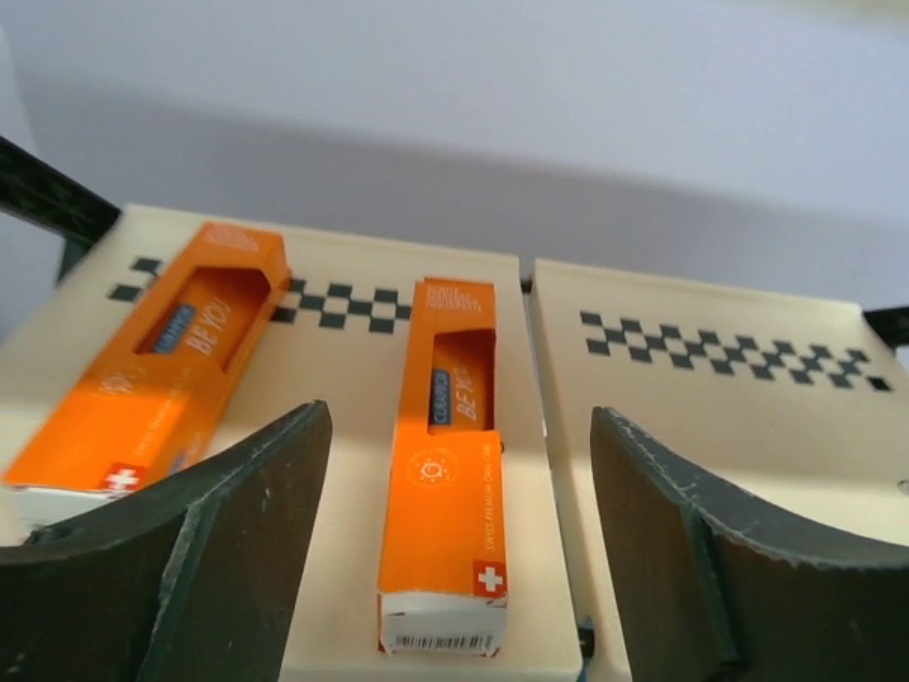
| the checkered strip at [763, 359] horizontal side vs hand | right |
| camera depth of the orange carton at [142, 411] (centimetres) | 18.4 |
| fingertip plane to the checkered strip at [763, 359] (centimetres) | 12.8 |
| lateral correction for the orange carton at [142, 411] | left |
